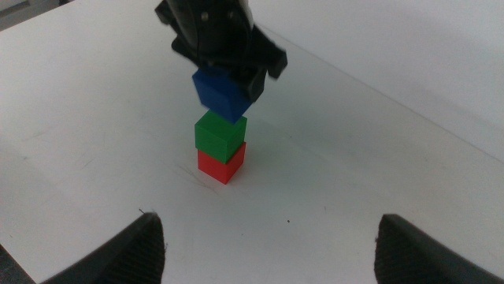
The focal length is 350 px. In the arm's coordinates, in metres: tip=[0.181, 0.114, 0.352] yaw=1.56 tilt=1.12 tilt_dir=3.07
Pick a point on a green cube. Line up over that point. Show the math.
Green cube: pixel (219, 134)
Going straight down, the gripper lands: below the image
Gap right in the image ≈ -0.023 m
Gap up in the image ≈ 0.257 m
Image right, in the arm's axes = (cos(yaw), sin(yaw)) = (cos(1.56), sin(1.56)) = (0.011, 1.000)
Image up, in the arm's axes = (-sin(yaw), cos(yaw)) = (-1.000, 0.011)
Move = gap right × image right + gap up × image up = -0.023 × (0.011, 1.000) + 0.257 × (-1.000, 0.011) = (-0.257, -0.020) m
New position = tip + move = (0.181, 0.114) + (-0.257, -0.020) = (-0.076, 0.094) m
Length of the move = √((-0.257)² + (-0.020)²) = 0.258 m
Lined up already (within 0.02 m)? 0.258 ≥ 0.02, so no
